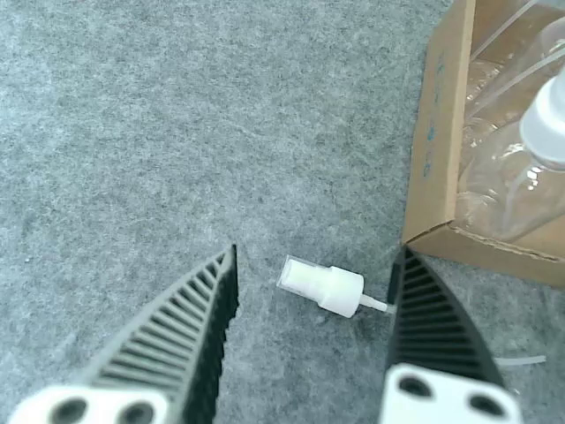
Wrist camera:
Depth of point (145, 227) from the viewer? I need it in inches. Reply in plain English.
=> Point (145, 227) has a depth from the camera of 8.5 in.
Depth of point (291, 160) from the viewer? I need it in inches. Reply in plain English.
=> Point (291, 160) has a depth from the camera of 9.2 in.
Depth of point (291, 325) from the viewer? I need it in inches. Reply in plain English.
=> Point (291, 325) has a depth from the camera of 7.9 in.
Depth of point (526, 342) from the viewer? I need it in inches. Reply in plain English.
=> Point (526, 342) has a depth from the camera of 8.0 in.
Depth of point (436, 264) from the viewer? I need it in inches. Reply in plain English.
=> Point (436, 264) has a depth from the camera of 8.6 in.
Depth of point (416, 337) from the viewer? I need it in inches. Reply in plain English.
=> Point (416, 337) has a depth from the camera of 3.7 in.
